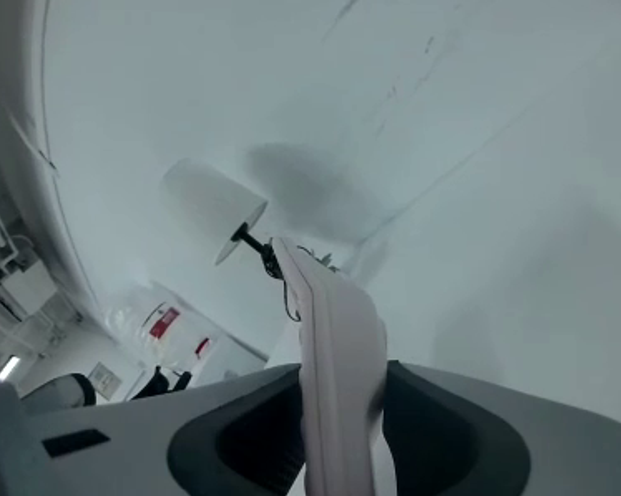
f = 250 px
### Range to point (535, 335)? Tell me briefly.
Maybe 12.0 centimeters.

### Verify: point (281, 286) has smaller depth from the camera than point (407, 186).
no

### Is point (500, 209) nearer the camera than point (399, 299) is?
yes

### Need the closer of point (141, 136) and point (512, 264) to the camera. Tell me briefly.
Point (512, 264) is closer.

### Could you work out the distance between point (500, 209) and point (512, 264)? Tell me briefly.
About 8.0 centimeters.

